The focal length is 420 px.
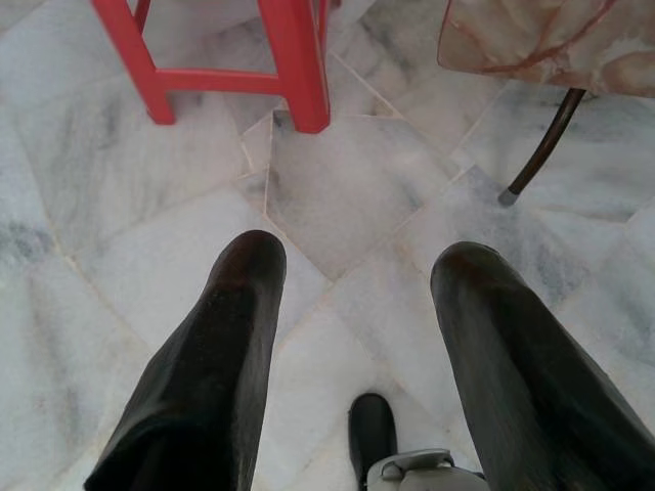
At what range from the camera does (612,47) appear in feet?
1.430

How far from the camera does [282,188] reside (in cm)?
73.6

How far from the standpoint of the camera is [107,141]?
0.777 metres

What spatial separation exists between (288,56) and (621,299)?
64.8cm

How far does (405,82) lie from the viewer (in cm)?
78.8

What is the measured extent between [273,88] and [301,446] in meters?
0.556

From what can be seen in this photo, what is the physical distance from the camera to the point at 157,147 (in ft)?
2.526

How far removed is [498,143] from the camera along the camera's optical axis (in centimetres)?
75.0

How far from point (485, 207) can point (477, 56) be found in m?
0.298

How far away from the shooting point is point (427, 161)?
74.3 cm

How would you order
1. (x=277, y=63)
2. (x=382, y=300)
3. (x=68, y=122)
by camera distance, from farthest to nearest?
(x=68, y=122), (x=382, y=300), (x=277, y=63)

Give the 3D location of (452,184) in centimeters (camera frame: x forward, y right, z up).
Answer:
(73.0, 21.7, 11.1)

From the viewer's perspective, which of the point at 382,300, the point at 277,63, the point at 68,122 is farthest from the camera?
the point at 68,122

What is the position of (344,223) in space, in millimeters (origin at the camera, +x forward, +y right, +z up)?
(715, 26, 42)

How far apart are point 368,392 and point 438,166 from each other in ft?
1.328

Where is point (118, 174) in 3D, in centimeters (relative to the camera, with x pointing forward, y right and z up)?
(75.8, -38.7, 13.5)

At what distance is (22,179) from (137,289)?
1.048 ft

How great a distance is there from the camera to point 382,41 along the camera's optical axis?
0.816 m

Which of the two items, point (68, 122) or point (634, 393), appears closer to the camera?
point (634, 393)

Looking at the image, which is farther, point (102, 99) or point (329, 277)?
point (102, 99)

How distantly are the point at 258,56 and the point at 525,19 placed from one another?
0.540 m

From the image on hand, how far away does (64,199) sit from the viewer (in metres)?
0.747

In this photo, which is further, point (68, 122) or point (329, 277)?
point (68, 122)
